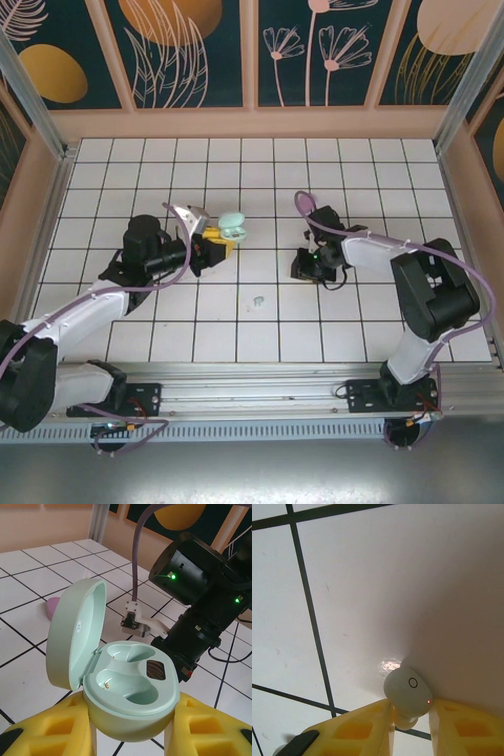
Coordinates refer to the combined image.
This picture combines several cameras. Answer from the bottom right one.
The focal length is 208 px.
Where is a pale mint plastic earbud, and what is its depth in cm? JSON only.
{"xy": [408, 690], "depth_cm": 8.5}
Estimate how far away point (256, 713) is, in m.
0.163
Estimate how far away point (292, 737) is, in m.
0.152
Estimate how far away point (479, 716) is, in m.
0.072
